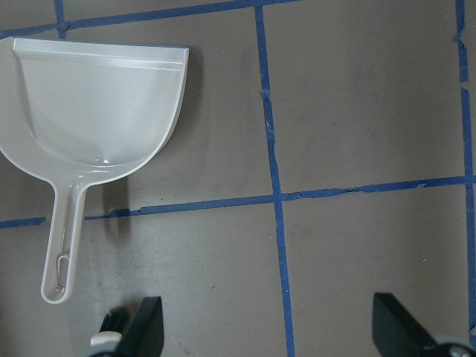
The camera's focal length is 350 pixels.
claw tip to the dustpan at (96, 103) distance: 36 cm
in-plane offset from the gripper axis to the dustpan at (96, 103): 19 cm left, 12 cm up
